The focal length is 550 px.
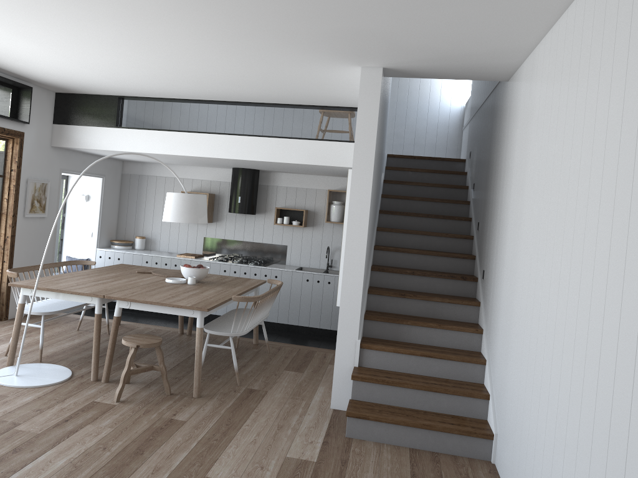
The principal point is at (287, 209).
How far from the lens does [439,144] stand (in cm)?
798

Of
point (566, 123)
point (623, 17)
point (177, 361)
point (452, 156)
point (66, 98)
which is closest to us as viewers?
point (623, 17)

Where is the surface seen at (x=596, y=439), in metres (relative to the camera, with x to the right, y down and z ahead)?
(1.16, 0.86, 2.06)

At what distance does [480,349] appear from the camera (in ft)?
15.2

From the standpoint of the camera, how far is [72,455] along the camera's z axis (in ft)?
11.1

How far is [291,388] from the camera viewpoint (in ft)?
16.4

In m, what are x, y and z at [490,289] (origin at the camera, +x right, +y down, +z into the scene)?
(1.68, 0.66, 4.55)

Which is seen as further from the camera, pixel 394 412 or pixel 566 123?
pixel 394 412

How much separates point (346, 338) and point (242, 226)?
4238 millimetres

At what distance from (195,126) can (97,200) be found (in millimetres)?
2560

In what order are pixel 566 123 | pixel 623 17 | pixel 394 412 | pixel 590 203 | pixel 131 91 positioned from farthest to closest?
pixel 131 91 → pixel 394 412 → pixel 566 123 → pixel 590 203 → pixel 623 17

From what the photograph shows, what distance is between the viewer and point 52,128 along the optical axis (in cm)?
709

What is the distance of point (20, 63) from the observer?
5541mm

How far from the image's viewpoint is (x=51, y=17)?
3947mm

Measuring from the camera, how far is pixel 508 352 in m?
3.67

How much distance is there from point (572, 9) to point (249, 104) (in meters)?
4.23

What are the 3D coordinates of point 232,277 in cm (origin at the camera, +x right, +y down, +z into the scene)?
(-65, 80, 650)

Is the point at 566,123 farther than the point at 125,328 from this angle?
No

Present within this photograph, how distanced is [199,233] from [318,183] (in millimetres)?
2035

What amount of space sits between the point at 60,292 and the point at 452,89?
592cm

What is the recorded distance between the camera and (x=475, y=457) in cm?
384

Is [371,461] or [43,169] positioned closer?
[371,461]

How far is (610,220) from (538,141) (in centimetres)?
137
